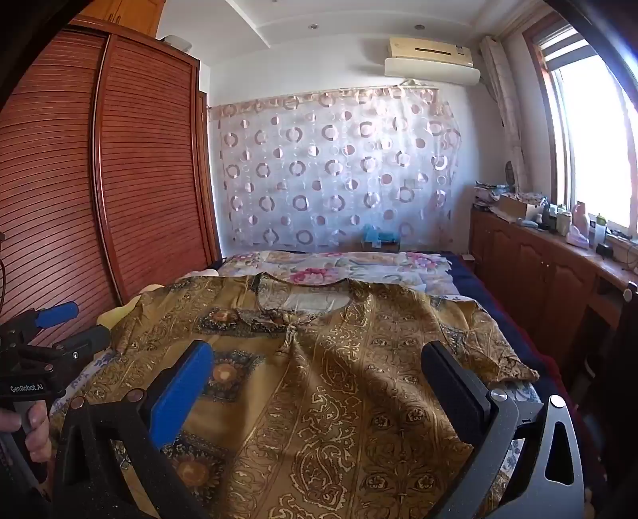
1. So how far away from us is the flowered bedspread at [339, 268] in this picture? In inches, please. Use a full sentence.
The flowered bedspread at [339, 268] is at a depth of 53.5 in.
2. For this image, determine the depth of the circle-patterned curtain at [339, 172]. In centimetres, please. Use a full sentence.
The z-distance from the camera to the circle-patterned curtain at [339, 172] is 197.6 cm.
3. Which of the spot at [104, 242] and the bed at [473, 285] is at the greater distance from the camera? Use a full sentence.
Of the spot at [104, 242] and the bed at [473, 285], the more distant from the viewpoint is the bed at [473, 285].
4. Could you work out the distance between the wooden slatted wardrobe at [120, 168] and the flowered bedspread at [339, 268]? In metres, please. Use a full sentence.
The Euclidean distance from the wooden slatted wardrobe at [120, 168] to the flowered bedspread at [339, 268] measures 1.187 m.
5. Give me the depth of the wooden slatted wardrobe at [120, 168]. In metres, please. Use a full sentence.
The camera sees the wooden slatted wardrobe at [120, 168] at a depth of 0.701 m.
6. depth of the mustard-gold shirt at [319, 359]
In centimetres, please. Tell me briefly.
The mustard-gold shirt at [319, 359] sits 30.6 cm from the camera.
